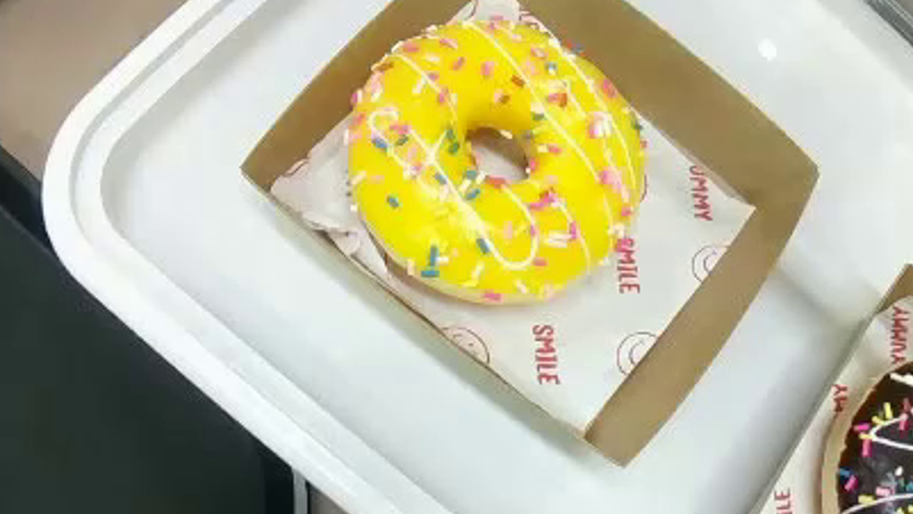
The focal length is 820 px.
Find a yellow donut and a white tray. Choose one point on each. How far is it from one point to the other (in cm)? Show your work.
Yellow donut: pixel (486, 239), depth ≈ 23.6 cm
White tray: pixel (313, 360), depth ≈ 25.6 cm
Offset in the image plane ≈ 6.4 cm
Depth offset = 25.6 - 23.6 = 2.0 cm
Straight-line distance = sqrt(offset in the image plane^2 + depth offset^2) = sqrt(6.4^2 + 2.0^2) = 6.7 cm
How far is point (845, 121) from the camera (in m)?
0.301
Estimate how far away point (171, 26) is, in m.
0.247
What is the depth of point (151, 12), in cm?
27.3
